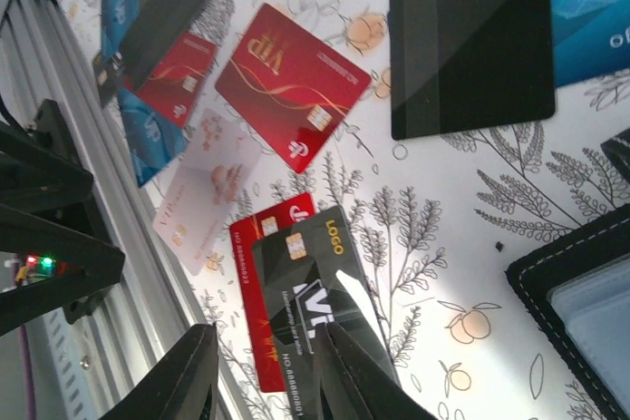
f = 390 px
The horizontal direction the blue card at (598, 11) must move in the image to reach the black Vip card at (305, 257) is left.
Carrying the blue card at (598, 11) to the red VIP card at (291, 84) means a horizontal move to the left in the frame.
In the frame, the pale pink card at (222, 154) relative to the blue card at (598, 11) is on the left.
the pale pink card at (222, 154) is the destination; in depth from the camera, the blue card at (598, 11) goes farther
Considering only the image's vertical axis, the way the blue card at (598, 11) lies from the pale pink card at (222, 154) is up.
